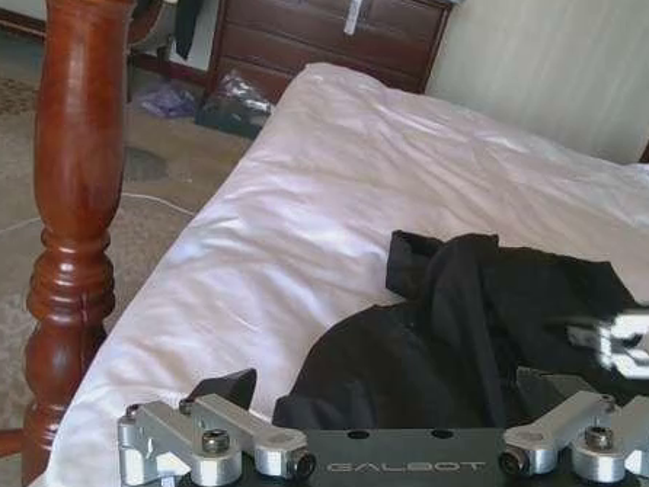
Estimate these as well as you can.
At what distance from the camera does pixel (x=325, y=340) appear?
0.45 m
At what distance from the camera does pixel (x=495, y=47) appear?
3.41 m
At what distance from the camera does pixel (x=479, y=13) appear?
3.34 m
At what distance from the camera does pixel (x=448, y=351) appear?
0.45 m
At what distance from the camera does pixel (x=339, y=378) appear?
0.39 m
